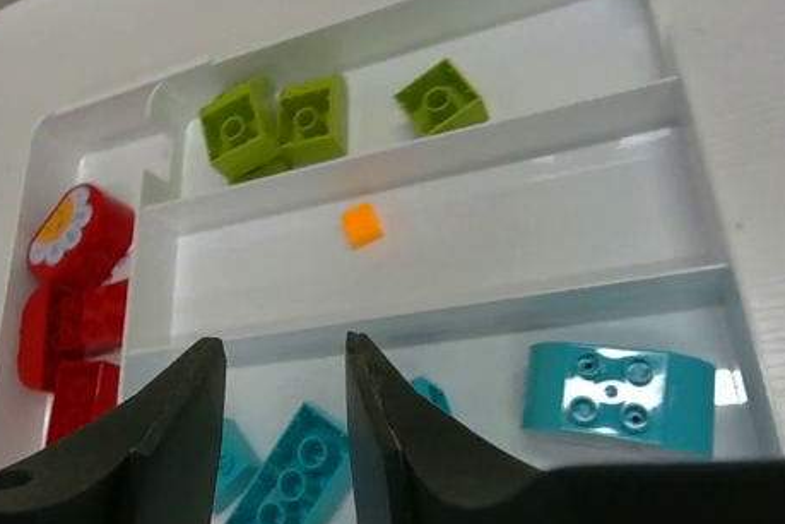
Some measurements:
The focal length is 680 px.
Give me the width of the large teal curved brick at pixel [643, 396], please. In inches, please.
The real width of the large teal curved brick at pixel [643, 396] is roughly 1.2 inches.

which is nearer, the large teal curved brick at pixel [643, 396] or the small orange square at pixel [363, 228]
For the large teal curved brick at pixel [643, 396] versus the small orange square at pixel [363, 228], closer to the camera is the large teal curved brick.

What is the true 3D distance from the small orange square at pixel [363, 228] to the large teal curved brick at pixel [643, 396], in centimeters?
The segment joining the small orange square at pixel [363, 228] and the large teal curved brick at pixel [643, 396] has a length of 14.8 centimeters.

